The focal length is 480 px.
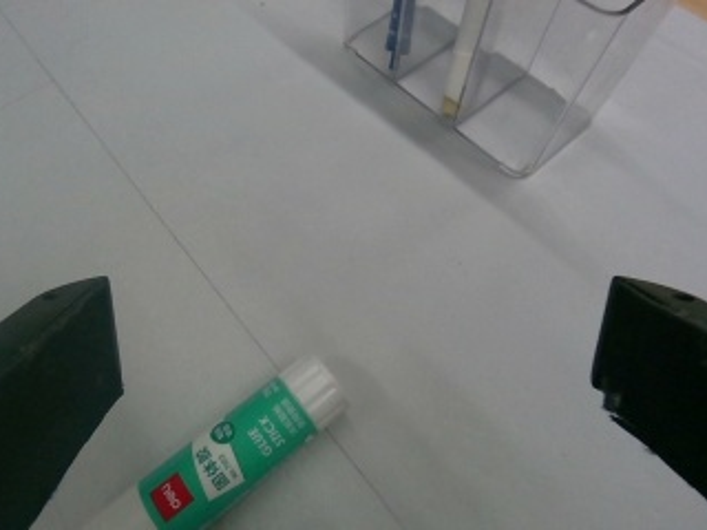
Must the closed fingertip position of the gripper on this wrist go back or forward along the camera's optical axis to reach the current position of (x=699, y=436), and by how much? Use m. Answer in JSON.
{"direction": "back", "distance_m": 0.038}

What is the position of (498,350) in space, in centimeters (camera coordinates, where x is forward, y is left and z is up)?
(19.5, -5.7, -3.4)

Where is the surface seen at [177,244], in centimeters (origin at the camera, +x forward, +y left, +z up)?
(21.0, 7.9, 0.9)

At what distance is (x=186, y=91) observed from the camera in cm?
25.0

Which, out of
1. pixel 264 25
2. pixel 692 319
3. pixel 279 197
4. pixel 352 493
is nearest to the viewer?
pixel 692 319

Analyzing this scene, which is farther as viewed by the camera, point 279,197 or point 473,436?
point 279,197

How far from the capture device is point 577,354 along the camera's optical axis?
0.197 meters

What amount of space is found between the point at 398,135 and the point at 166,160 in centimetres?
11.6

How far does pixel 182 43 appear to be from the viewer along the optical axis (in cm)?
26.7

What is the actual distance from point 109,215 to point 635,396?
0.697ft

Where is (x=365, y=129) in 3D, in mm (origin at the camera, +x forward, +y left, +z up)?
(243, -6, 68)

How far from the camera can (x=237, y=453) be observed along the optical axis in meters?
0.151

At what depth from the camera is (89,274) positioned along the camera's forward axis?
0.202 metres

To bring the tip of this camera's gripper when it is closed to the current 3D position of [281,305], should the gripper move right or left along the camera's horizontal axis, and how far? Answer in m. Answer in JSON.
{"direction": "left", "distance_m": 0.029}

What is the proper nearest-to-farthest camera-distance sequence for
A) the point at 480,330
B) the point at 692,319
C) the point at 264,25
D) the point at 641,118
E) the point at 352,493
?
the point at 692,319 → the point at 352,493 → the point at 480,330 → the point at 641,118 → the point at 264,25

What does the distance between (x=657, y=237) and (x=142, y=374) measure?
227 millimetres

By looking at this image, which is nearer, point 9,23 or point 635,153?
point 635,153

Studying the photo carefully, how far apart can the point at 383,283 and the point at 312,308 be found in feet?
0.104

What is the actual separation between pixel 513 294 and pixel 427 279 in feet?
0.117

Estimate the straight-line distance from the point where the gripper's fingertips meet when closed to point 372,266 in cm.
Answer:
9.7

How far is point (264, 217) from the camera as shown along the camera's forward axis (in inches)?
8.56

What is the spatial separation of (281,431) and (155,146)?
0.517 feet

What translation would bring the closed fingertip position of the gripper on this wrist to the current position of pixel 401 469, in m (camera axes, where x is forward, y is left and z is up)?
(0.061, -0.018, -0.067)

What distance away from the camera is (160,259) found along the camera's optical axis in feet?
0.676

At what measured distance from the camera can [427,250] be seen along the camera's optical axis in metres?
0.214

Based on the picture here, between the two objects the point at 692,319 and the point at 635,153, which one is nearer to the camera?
the point at 692,319

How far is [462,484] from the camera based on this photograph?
17.3 cm
